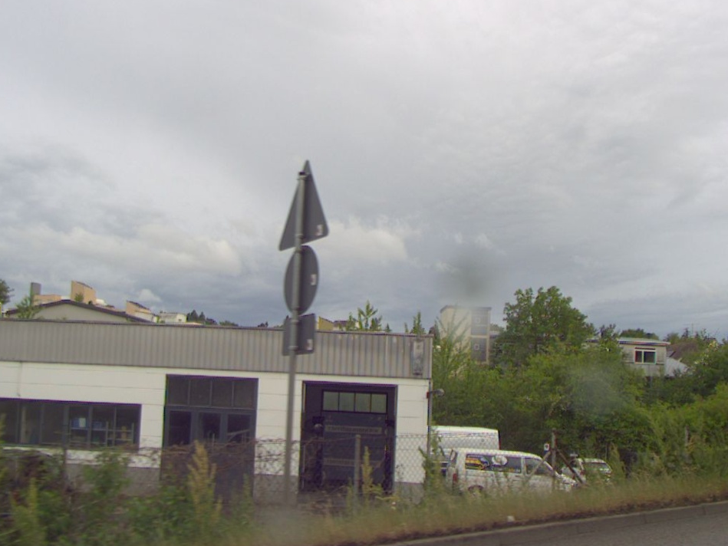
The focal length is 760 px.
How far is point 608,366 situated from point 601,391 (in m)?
3.28

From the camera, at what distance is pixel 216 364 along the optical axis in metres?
24.4

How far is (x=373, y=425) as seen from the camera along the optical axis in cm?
3432

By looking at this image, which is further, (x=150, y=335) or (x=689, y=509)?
(x=150, y=335)

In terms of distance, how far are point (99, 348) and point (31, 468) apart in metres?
19.4

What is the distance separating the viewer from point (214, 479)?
688 cm

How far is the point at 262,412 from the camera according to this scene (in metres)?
24.2

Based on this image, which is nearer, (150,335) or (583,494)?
(583,494)

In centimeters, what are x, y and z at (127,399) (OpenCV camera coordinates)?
(-789, 402, 2442)

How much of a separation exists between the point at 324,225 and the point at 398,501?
1889 cm

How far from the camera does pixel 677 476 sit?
8565mm

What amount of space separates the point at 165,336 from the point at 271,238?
1866 centimetres

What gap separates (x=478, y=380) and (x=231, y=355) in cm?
2422

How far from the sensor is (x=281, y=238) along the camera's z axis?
6903 mm

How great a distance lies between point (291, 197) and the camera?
671cm

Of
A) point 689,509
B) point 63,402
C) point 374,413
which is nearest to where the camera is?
point 689,509

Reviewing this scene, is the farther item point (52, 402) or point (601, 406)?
point (601, 406)

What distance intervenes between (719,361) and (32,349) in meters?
72.4

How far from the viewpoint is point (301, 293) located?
21.4ft

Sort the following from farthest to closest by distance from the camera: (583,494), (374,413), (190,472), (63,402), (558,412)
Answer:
(558,412) → (374,413) → (63,402) → (583,494) → (190,472)

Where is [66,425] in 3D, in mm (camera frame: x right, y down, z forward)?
(-9999, 4895, 24313)

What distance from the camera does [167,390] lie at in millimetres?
24378

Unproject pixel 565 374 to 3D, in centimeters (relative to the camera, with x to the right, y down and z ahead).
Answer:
(1075, 528, 4131)
